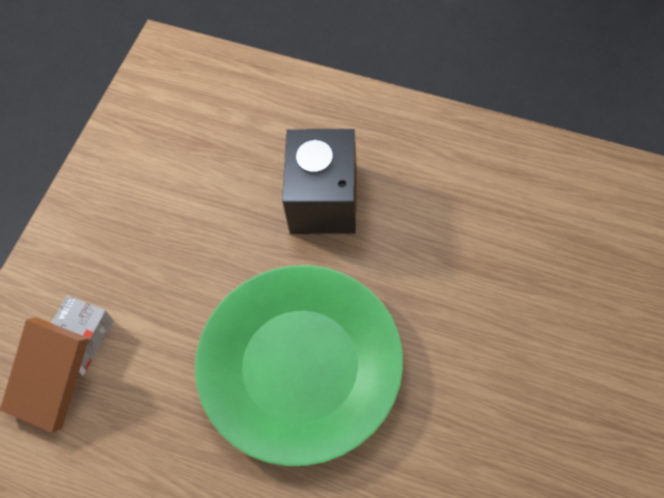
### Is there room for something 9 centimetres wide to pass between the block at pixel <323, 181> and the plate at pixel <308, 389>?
no

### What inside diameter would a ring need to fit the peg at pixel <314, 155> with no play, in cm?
around 3 centimetres

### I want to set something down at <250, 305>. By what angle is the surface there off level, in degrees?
around 23 degrees

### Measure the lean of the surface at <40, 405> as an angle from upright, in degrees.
around 62 degrees

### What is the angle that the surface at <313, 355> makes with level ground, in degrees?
around 0 degrees

